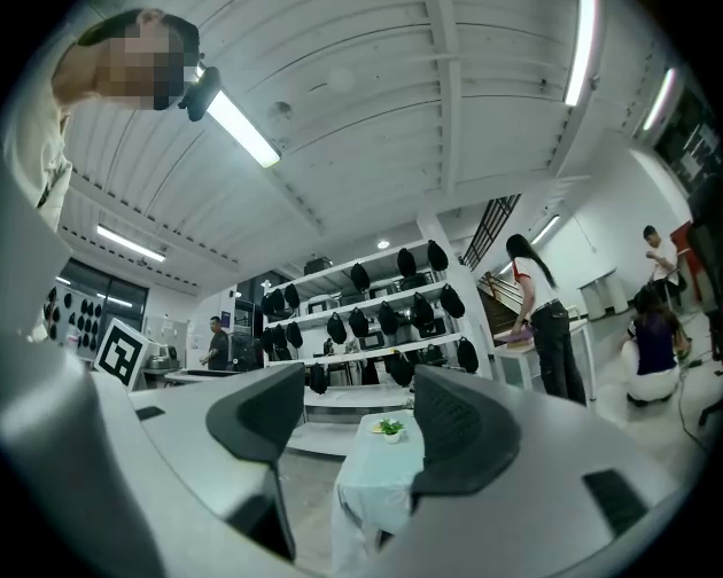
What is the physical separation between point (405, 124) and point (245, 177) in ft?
5.819

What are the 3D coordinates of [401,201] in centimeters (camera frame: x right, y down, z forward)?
(57.0, -125.0, 228.5)

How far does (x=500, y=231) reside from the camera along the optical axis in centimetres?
366.3

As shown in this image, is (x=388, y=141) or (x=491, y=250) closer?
(x=388, y=141)

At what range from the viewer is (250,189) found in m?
1.655

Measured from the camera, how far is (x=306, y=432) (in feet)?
5.153

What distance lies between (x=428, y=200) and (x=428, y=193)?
10.7cm

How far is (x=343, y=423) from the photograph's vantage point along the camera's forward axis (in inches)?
71.35

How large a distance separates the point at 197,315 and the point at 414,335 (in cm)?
469.7

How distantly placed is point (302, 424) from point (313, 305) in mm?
1548

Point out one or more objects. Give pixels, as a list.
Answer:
- table [383,477]

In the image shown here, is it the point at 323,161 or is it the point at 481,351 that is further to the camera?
the point at 323,161

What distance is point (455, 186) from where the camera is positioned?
2.082 m

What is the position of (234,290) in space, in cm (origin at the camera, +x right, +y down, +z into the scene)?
(-383.6, 7.3, 456.0)

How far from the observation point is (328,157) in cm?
153.7

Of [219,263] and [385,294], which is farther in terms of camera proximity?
[219,263]

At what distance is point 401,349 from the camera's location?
1.291 m

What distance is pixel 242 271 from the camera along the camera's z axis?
3085 mm
